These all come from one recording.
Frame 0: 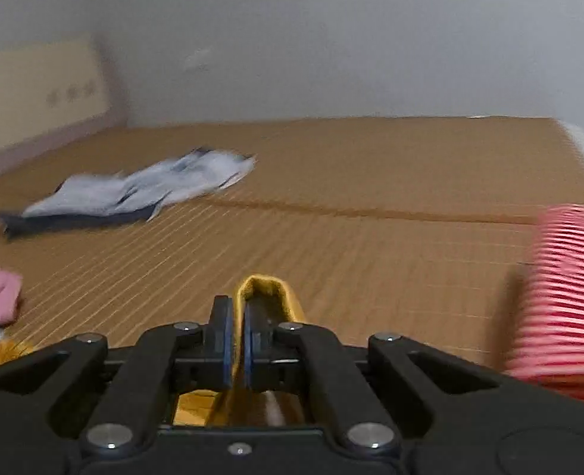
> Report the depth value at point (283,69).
roughly 5.5 ft
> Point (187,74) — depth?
roughly 6.1 ft
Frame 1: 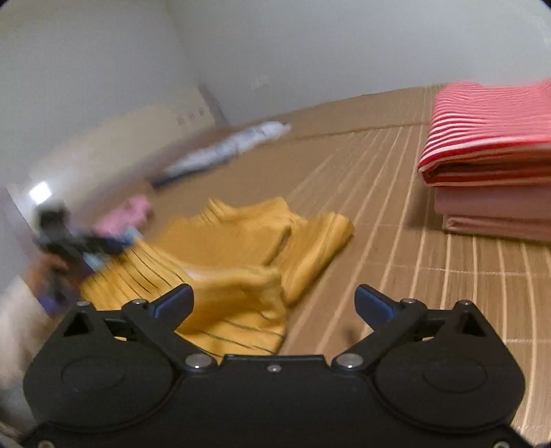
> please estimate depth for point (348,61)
roughly 4.2 ft
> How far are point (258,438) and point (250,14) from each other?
roughly 6.7 ft
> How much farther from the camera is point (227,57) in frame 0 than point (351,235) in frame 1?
4.8 ft
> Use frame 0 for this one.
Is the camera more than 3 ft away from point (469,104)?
yes
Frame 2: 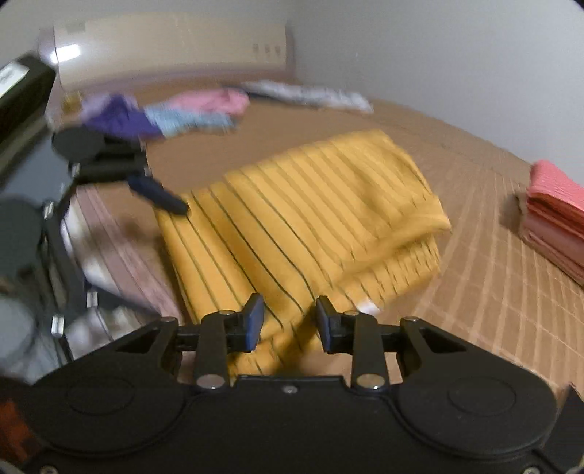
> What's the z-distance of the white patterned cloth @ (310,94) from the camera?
roughly 3.0 ft
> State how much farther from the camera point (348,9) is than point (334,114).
roughly 2.1 ft
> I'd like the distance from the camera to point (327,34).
roughly 5.2 ft
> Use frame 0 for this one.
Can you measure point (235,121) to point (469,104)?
roughly 3.2 ft
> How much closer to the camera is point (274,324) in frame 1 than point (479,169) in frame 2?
1.1 ft
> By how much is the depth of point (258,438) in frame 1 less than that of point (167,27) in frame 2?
3.4 ft
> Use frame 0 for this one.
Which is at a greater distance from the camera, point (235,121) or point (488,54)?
point (235,121)
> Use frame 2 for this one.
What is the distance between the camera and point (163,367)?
roughly 0.2 ft
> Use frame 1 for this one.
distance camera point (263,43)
roughly 4.8 ft
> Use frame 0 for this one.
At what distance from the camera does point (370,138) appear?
roughly 4.1 ft
